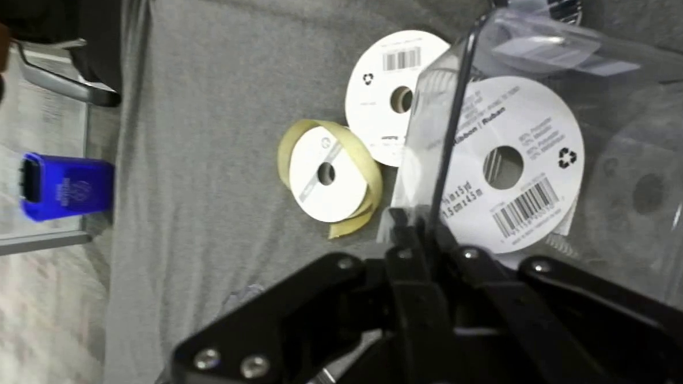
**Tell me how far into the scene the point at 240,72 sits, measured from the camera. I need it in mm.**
Around 455mm

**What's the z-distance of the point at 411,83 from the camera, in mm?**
Around 318mm

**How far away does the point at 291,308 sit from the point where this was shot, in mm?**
Around 100mm

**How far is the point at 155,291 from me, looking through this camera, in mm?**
Around 588mm

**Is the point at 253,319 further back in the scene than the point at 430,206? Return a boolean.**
False

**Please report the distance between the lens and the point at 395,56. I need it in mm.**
Around 323mm

